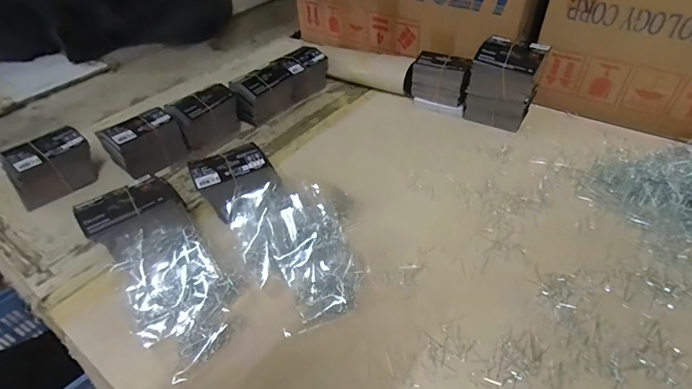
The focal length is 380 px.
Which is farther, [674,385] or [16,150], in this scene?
[16,150]

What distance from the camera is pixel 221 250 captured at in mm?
477

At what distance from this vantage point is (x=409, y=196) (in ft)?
1.839

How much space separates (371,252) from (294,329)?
137 mm

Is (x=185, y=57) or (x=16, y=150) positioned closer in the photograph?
(x=16, y=150)

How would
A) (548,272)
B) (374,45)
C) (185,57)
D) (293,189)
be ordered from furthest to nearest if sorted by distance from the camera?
(185,57) > (374,45) > (293,189) > (548,272)

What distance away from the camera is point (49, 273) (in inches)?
19.11

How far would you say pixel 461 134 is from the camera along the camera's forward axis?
673 millimetres

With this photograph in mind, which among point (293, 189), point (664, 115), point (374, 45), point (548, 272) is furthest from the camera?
point (374, 45)

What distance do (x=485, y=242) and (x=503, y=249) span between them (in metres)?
0.024

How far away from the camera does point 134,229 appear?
46.1 cm

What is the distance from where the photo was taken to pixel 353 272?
0.453m

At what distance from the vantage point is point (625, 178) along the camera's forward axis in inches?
20.82

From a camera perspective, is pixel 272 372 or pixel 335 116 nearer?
pixel 272 372

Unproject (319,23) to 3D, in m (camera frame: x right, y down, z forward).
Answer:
(-0.065, -0.432, 0.988)

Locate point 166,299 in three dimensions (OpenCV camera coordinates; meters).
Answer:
(-0.203, 0.120, 0.426)

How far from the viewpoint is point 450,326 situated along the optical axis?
40.4cm

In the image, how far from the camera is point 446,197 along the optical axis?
557 mm

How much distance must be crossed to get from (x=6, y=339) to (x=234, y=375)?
1031 millimetres

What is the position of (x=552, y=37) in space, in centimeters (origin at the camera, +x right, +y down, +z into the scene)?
(36.5, -27.5, 67.0)

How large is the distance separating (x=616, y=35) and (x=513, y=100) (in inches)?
7.36

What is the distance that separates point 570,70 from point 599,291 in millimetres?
437

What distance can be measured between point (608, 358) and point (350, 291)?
0.277 metres
